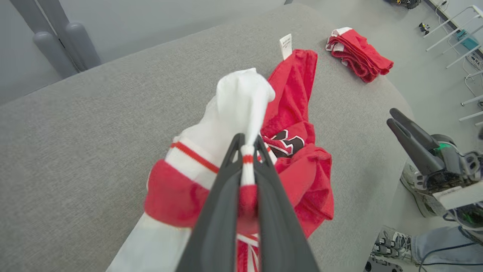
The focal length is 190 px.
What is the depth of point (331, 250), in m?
0.254
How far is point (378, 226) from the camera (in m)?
0.309
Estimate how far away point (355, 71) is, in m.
0.426
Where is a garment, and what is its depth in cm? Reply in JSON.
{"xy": [349, 47], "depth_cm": 40.9}
